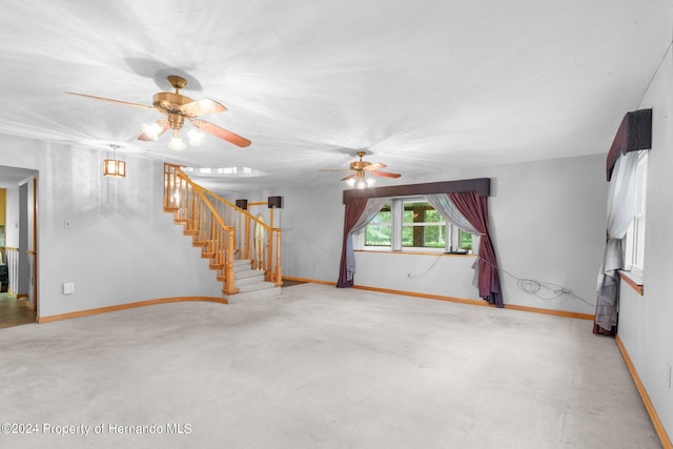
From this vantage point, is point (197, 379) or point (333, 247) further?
point (333, 247)

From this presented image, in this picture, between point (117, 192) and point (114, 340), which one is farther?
point (117, 192)

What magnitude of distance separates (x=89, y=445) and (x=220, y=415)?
0.71 meters

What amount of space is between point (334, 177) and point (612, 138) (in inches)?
170

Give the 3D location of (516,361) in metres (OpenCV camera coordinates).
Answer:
(1.72, 1.30, 3.29)

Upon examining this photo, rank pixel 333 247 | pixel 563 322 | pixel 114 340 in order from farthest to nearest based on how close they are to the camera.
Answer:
pixel 333 247
pixel 563 322
pixel 114 340

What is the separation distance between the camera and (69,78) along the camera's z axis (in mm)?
2502

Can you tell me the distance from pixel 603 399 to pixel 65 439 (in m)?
3.59

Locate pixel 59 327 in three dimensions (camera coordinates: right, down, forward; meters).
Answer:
(-3.38, 1.26, 4.21)

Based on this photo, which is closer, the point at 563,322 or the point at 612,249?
the point at 612,249

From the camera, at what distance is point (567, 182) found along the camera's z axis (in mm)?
5078

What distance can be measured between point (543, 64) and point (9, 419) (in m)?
4.16

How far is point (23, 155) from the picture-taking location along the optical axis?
4289 millimetres

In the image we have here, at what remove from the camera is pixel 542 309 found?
523 cm

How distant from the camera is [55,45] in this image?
206 centimetres

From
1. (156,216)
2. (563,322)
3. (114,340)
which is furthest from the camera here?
(156,216)

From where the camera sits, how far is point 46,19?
180 cm

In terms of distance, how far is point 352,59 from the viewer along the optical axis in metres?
2.24

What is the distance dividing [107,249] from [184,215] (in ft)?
4.29

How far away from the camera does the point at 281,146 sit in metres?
4.48

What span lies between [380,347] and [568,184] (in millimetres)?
3773

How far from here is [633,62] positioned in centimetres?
225

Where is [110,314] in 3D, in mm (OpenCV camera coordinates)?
(-3163, 1268, 4848)
